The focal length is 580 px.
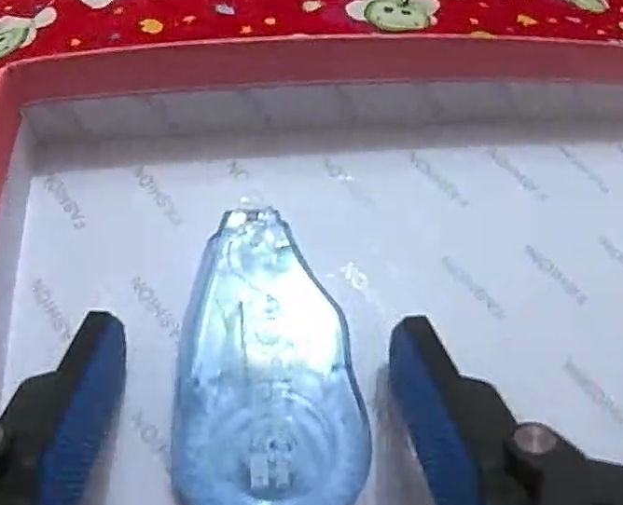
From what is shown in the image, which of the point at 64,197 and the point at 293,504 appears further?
the point at 64,197

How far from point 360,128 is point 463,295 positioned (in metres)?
0.060

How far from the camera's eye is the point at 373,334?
5.50 inches

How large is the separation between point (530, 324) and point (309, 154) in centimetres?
7.9

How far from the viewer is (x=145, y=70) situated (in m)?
0.145

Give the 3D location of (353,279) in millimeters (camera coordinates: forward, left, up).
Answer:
(147, -11, -7)

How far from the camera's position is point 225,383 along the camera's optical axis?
118mm

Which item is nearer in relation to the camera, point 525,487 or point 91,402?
point 525,487

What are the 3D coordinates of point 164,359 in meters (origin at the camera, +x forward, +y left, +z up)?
(0.131, 0.034, -0.026)

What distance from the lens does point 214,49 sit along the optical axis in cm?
14.5

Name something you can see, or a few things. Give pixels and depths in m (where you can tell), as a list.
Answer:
- blue see-through correction tape dispenser (269, 401)
- red-rimmed box (371, 61): 0.155 m

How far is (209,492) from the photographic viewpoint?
11.0 centimetres

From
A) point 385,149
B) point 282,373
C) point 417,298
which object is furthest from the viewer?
point 385,149

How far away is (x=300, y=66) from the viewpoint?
15.3cm

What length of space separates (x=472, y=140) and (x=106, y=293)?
4.64 inches

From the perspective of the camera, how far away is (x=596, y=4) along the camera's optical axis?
25.7 cm

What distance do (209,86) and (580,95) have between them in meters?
0.122

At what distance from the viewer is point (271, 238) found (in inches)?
5.34
